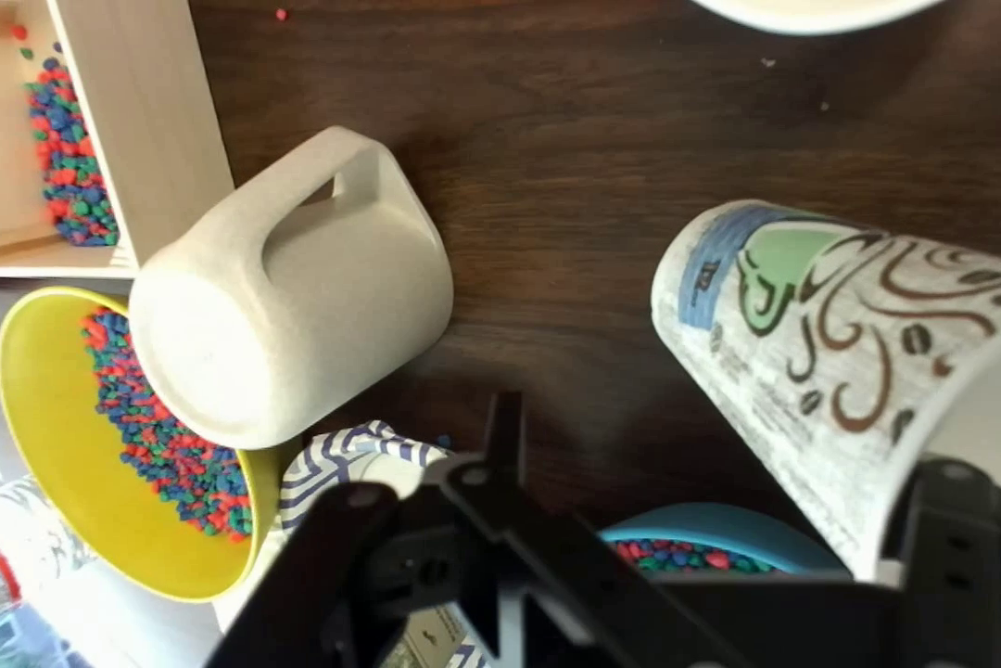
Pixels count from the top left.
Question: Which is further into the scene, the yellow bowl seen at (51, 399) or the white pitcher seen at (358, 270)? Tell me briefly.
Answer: The yellow bowl.

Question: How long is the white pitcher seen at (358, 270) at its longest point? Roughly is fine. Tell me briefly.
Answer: Maybe 123 millimeters.

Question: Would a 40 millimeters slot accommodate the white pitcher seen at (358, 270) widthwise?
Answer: nope

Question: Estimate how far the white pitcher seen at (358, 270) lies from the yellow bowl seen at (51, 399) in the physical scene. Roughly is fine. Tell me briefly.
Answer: Roughly 249 millimeters.

